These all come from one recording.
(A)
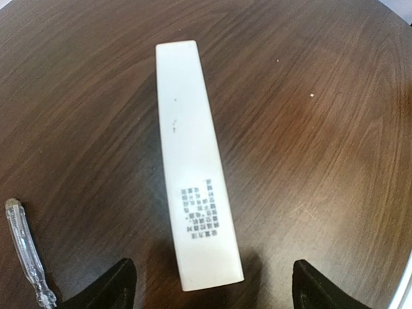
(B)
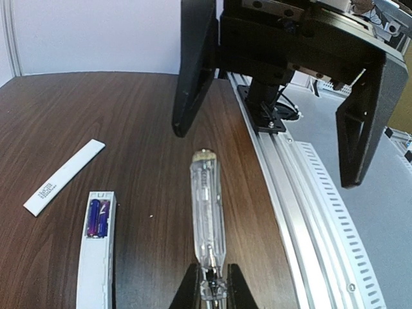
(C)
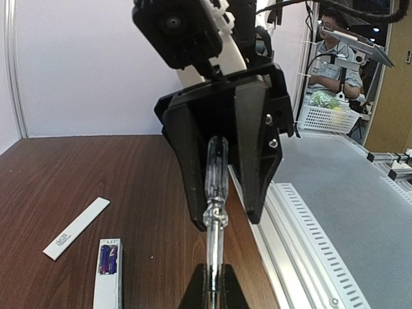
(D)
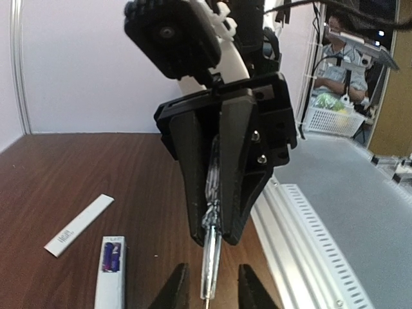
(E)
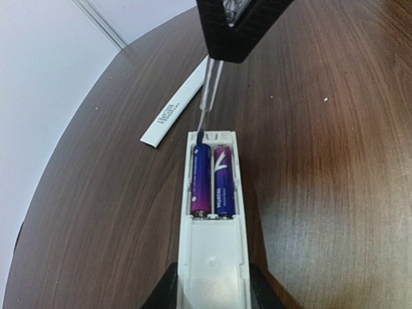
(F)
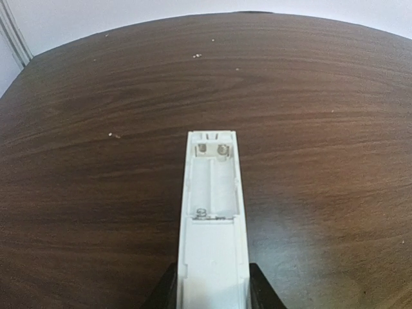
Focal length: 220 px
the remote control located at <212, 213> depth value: 9.8 cm.
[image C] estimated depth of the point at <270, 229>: 33.8 cm.
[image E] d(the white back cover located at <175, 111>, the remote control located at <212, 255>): 15.5 cm.
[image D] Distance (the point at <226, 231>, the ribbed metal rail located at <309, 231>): 29.3 cm.
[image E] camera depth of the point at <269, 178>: 12.5 cm.
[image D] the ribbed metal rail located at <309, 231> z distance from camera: 32.9 cm.
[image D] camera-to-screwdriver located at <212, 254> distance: 9.8 cm.
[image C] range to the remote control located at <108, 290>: 19.7 cm.
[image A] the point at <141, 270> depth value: 10.9 cm.
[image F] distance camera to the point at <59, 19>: 30.7 cm.
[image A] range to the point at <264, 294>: 10.9 cm.
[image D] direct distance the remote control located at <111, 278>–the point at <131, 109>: 55.6 cm.
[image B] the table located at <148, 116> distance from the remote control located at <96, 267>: 28.3 cm.
